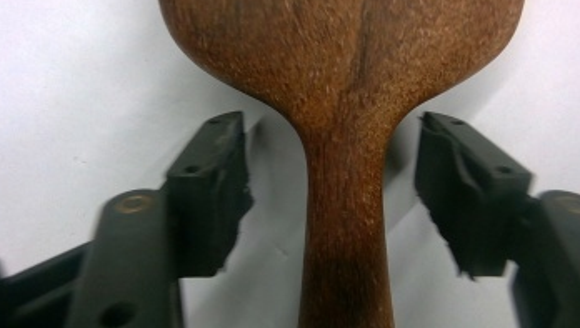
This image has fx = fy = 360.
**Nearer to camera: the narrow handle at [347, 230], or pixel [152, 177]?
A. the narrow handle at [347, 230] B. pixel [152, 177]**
A.

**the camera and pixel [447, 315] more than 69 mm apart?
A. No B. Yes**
B.

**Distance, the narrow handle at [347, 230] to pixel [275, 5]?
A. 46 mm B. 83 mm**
A.

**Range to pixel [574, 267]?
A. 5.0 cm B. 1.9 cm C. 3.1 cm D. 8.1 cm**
A.

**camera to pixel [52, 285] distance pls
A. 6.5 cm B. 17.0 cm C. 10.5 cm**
A.

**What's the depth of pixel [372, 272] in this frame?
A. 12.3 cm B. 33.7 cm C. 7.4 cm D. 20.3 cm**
C.

